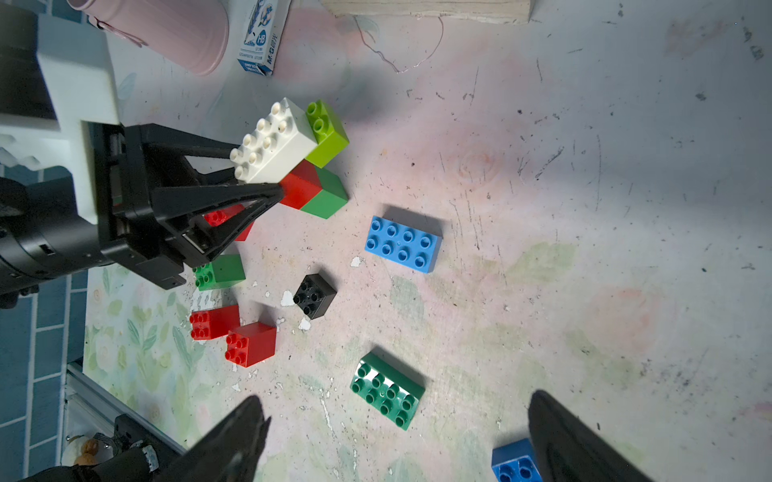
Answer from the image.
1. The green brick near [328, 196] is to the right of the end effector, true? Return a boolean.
false
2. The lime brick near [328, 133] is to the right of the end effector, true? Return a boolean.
false
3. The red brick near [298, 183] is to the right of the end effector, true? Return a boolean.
false
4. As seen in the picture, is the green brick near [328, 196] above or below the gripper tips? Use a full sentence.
The green brick near [328, 196] appears above the gripper tips in the picture.
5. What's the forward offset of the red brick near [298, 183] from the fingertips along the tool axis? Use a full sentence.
Depth-wise, along the approach, the red brick near [298, 183] lies in front of the fingers by 15.8 cm.
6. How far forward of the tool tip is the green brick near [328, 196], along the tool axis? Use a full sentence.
The approach depth from the fingertips to the green brick near [328, 196] is about 18.8 cm.
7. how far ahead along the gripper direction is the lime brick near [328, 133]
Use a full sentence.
The fingertips would draw level with the lime brick near [328, 133] after a forward move of 14.4 cm.
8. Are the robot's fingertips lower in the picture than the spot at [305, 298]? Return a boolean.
True.
